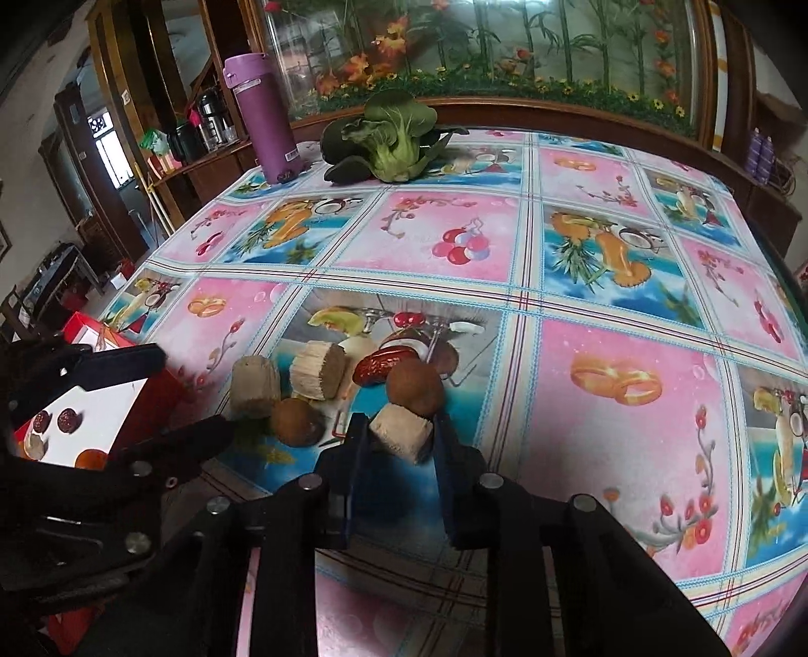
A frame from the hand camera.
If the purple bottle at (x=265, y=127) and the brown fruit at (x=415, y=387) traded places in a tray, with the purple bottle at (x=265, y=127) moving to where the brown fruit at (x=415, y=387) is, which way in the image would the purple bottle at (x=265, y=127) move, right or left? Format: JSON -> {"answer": "right"}
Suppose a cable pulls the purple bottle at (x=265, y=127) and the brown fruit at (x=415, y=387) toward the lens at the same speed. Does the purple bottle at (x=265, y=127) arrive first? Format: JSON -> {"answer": "no"}
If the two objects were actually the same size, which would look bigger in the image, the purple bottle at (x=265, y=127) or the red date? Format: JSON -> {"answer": "the red date"}
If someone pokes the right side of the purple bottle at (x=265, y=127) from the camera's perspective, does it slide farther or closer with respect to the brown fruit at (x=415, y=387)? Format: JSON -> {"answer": "farther"}
